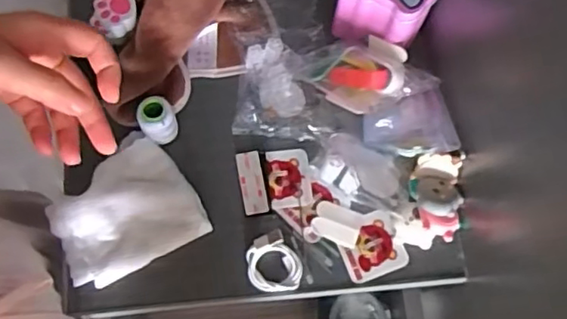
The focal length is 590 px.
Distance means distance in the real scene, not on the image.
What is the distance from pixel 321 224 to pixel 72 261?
21.5cm

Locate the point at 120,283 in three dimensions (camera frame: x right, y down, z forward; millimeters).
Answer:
(-137, 104, 498)

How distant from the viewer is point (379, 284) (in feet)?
1.705

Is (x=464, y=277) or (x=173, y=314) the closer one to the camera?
(x=464, y=277)

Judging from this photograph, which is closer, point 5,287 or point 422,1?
point 5,287

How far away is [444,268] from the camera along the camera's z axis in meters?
0.521

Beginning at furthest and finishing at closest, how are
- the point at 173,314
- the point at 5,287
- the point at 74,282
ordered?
the point at 173,314 > the point at 74,282 > the point at 5,287

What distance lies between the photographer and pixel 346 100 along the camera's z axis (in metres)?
0.544

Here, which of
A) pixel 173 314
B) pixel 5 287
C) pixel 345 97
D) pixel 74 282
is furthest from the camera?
pixel 173 314

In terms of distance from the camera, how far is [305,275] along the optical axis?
0.512 metres

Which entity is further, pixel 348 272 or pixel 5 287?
pixel 348 272

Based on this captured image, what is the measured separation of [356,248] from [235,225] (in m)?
0.109

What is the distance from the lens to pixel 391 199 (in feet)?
1.686

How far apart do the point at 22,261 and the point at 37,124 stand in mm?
119

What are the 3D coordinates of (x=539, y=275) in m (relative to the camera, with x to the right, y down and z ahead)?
(0.223, 0.101, 0.514)

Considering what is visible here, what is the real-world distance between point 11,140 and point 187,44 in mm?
812

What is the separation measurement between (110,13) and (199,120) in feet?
0.413

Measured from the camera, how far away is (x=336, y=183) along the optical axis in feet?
1.730

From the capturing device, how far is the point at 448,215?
19.59 inches

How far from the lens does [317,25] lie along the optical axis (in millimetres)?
580

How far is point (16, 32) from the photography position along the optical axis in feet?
1.065

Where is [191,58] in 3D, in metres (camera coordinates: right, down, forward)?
(-0.088, -0.097, 0.569)

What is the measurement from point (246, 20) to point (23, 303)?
1.042 feet
